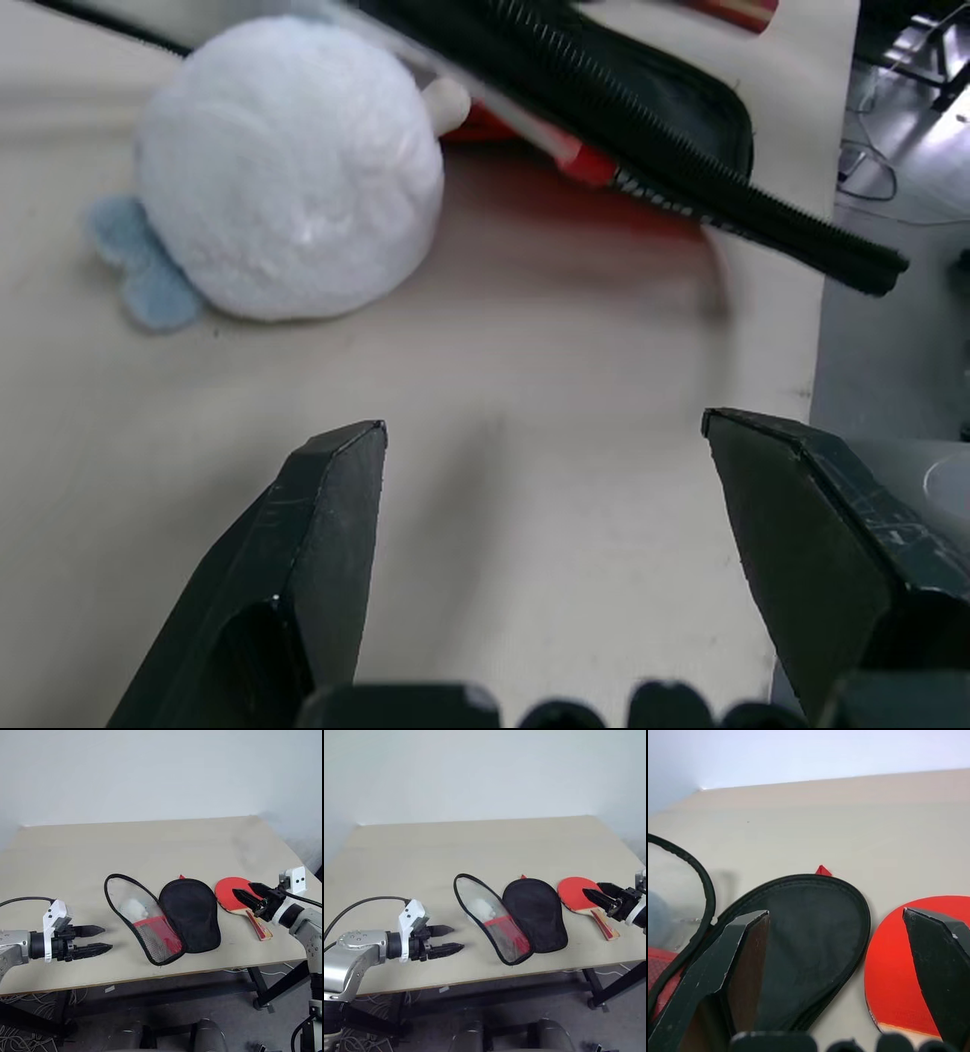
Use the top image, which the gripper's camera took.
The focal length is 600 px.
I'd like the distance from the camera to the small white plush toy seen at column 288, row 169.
about 0.138 meters

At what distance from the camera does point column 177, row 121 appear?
about 0.134 meters

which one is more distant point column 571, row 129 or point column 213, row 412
point column 213, row 412

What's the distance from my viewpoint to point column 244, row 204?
about 0.138 meters

